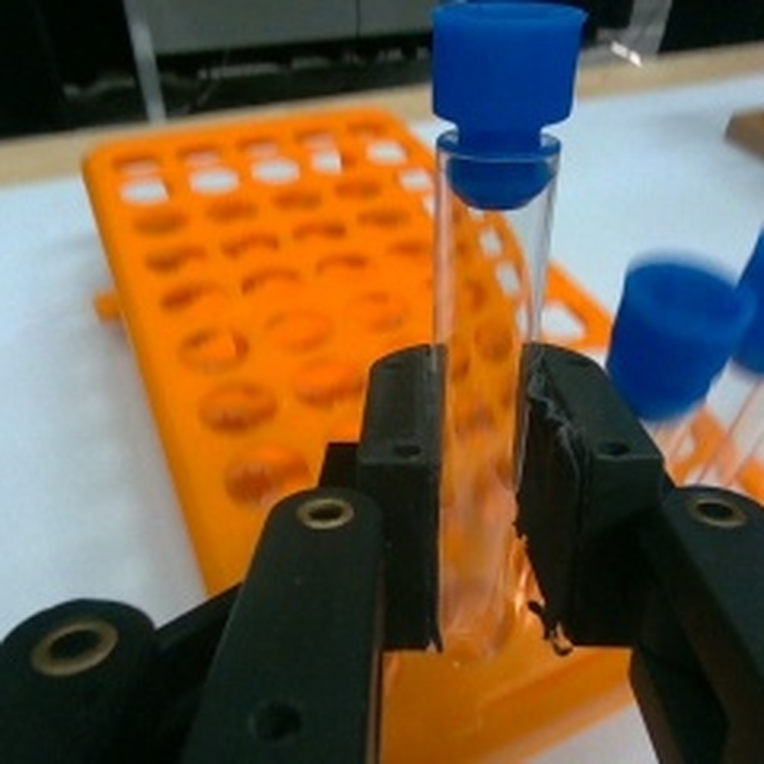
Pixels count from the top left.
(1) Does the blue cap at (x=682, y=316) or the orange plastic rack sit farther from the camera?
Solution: The orange plastic rack.
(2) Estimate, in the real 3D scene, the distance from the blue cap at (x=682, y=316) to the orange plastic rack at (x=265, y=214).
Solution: 6.7 inches.
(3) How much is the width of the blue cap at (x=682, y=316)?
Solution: 0.6 inches.
